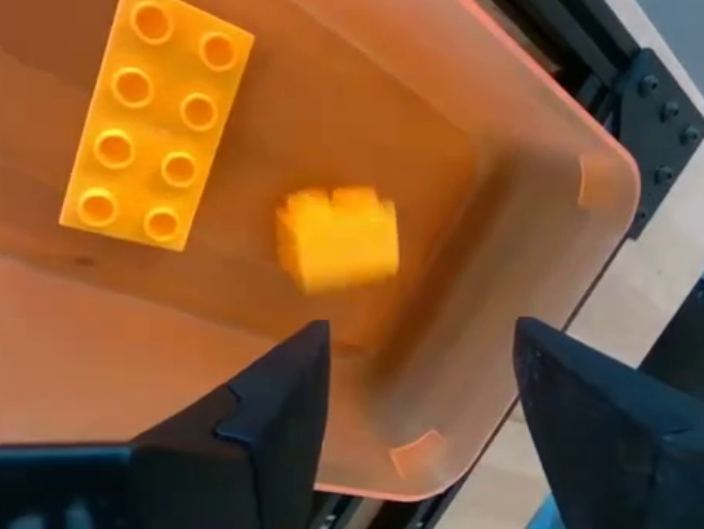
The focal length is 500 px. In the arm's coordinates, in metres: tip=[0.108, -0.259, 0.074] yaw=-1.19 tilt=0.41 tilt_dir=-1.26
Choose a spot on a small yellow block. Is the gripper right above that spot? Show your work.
Small yellow block: pixel (337, 240)
Spot straight below the gripper: (345, 252)
Gap right in the picture ≈ -0.002 m
Gap up in the picture ≈ 0.003 m
Picture right, in the arm's axes = (cos(yaw), sin(yaw)) = (cos(-1.19), sin(-1.19)) = (0.372, -0.928)
Picture up, in the arm's axes = (-sin(yaw), cos(yaw)) = (0.928, 0.372)
Move = gap right × picture right + gap up × picture up = -0.002 × (0.372, -0.928) + 0.003 × (0.928, 0.372) = (0.002, 0.003) m
Goal = tip + move = (0.108, -0.259) + (0.002, 0.003) = (0.110, -0.256) m
Length of the move = √(0.002² + 0.003²) = 0.004 m
Lined up (within 0.02 m)? 0.004 < 0.02, so yes
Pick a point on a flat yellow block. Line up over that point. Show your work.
Flat yellow block: pixel (156, 134)
Spot straight below the gripper: (345, 252)
Gap right in the picture ≈ -0.048 m
Gap up in the picture ≈ 0.038 m
Picture right, in the arm's axes = (cos(yaw), sin(yaw)) = (cos(-1.19), sin(-1.19)) = (0.372, -0.928)
Picture up, in the arm's axes = (-sin(yaw), cos(yaw)) = (0.928, 0.372)
Move = gap right × picture right + gap up × picture up = -0.048 × (0.372, -0.928) + 0.038 × (0.928, 0.372) = (0.017, 0.059) m
Goal = tip + move = (0.108, -0.259) + (0.017, 0.059) = (0.125, -0.200) m
Length of the move = √(0.017² + 0.059²) = 0.061 m
Already lined up (within 0.02 m)? 0.061 ≥ 0.02, so no
